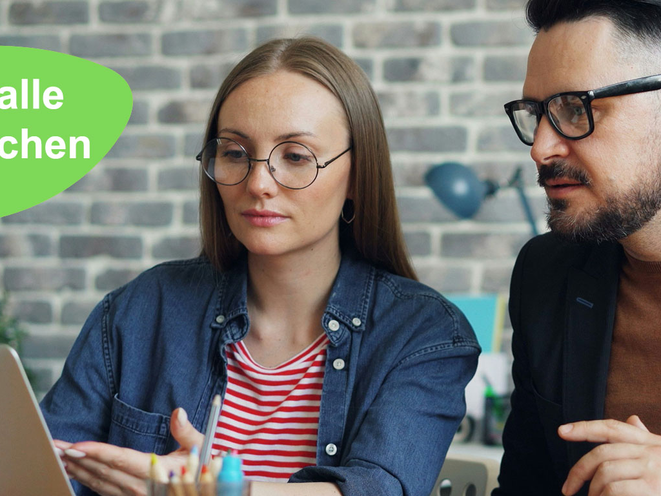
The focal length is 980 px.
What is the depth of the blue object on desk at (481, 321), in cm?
275.2
